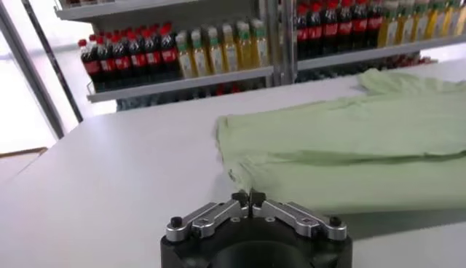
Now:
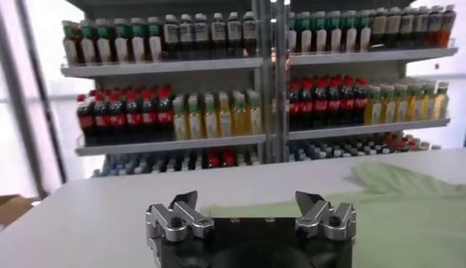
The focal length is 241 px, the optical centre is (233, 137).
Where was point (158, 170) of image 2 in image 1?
hidden
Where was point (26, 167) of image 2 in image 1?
[46, 122]
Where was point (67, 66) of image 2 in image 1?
[60, 8]
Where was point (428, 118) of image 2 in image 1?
[449, 34]
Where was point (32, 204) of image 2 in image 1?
hidden
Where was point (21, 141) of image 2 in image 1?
[34, 96]
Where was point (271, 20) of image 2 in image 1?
out of view
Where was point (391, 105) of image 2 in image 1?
[409, 23]
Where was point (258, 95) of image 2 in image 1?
[264, 24]
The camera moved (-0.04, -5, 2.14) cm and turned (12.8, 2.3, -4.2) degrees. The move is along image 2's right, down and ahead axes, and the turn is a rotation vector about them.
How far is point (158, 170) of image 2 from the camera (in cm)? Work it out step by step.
In image 1: hidden, so can't triangulate
Estimated depth ~ 120.1 cm
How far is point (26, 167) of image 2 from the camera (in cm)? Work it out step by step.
In image 1: (46, 122)
Lens distortion: small
Without the rotation = (46, 122) rotated by (-12.8, -2.3, 4.2) degrees = (29, 162)
Parallax in y = 162 - 167 = -5 px, too small to triangulate
Estimated depth ~ 187.5 cm
